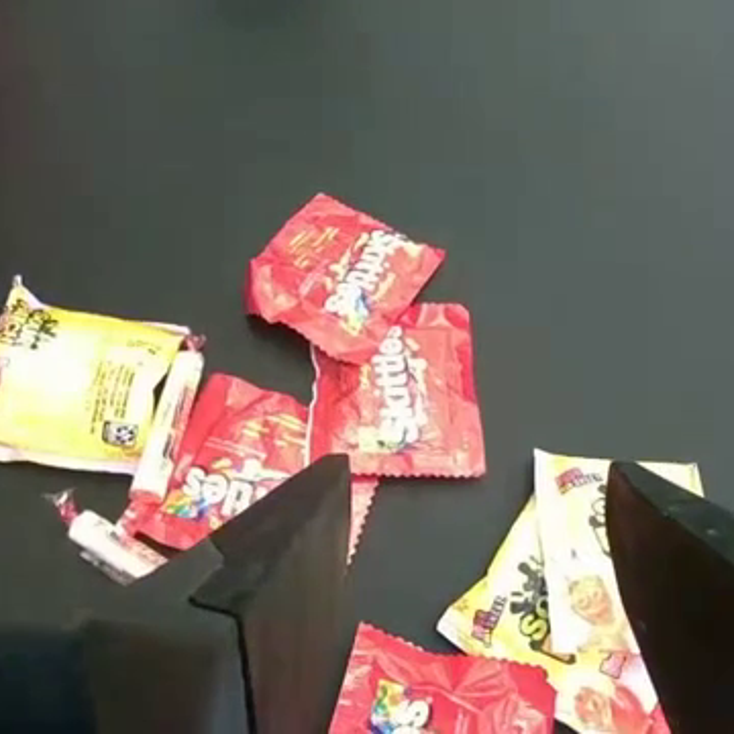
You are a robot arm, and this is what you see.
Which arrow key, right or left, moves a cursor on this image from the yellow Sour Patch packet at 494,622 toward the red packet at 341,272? left
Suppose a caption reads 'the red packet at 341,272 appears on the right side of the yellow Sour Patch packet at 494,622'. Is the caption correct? no
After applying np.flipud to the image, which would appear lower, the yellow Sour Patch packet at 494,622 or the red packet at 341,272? the red packet
